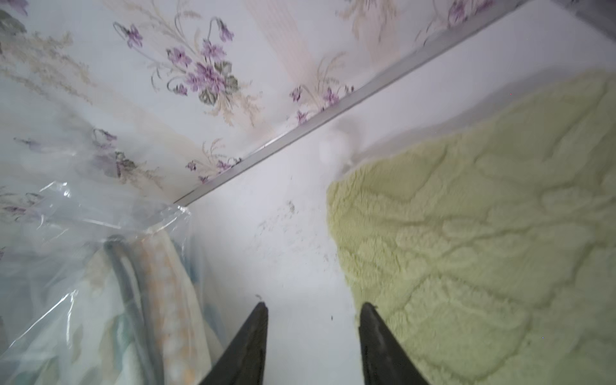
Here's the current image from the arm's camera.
Question: Which is nearer to us in this shot, the spot at pixel (398, 214) or the spot at pixel (380, 318)?
Answer: The spot at pixel (380, 318).

Question: How far back from the green fleece cloth seen at (483, 233) is the spot at pixel (121, 162) along the optical axis? Measure in cm.
Answer: 20.4cm.

Question: From the camera, how far is the spot at pixel (454, 46)? Measure in cm.
Answer: 26.2cm.

Question: Camera-to-spot at pixel (72, 56) range? Measure in cm.
Answer: 23.9cm.

Question: depth from camera for the spot at pixel (303, 149)
Measure in cm.
Answer: 32.1cm.

Question: What is the direct line distance between the spot at pixel (121, 162) and the green fleece cloth seen at (483, 233)? Measure in cm.
Answer: 50.3cm.

